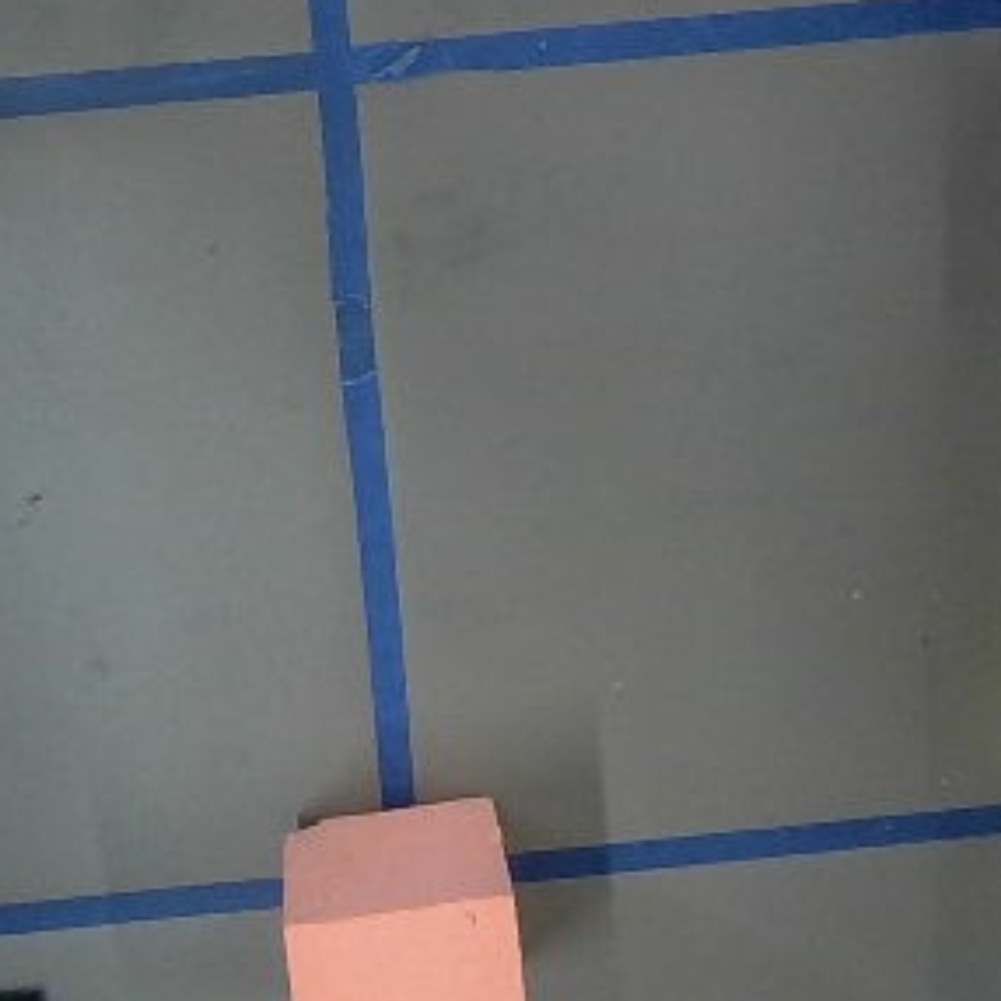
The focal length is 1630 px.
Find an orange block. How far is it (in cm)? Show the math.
Location: (404, 971)
Edges: (291, 973), (520, 941)
Apparent size = sqrt((520 - 291)^2 + (973 - 941)^2) = 231 px
Actual size ≈ 6.1 cm
Distance = focal length * actual size / apparent size = 1630 * 6.1 / 231 = 43.0 cm
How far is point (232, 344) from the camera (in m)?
0.445
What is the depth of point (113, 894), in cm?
48.5
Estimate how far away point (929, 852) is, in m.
0.495
